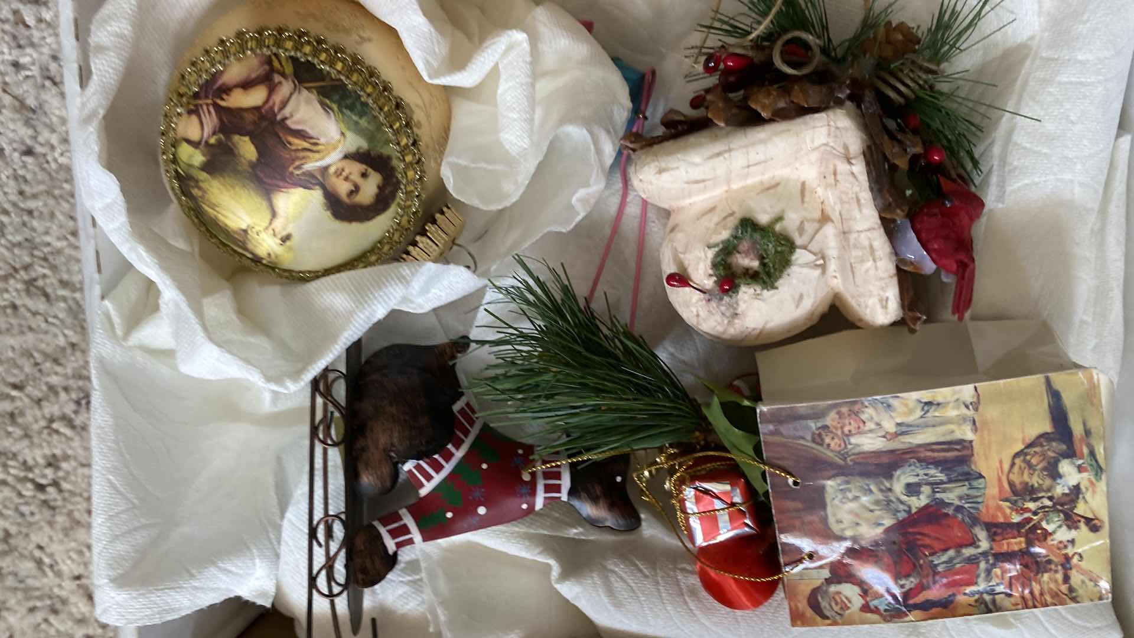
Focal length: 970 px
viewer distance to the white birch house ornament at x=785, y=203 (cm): 25.4
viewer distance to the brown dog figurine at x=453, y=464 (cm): 29.4
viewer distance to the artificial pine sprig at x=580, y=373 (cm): 27.1
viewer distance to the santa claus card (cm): 24.5
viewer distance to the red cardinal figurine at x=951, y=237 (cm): 24.3
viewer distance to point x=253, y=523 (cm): 30.2
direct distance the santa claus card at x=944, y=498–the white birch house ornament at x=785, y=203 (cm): 8.5
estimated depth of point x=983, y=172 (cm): 26.9
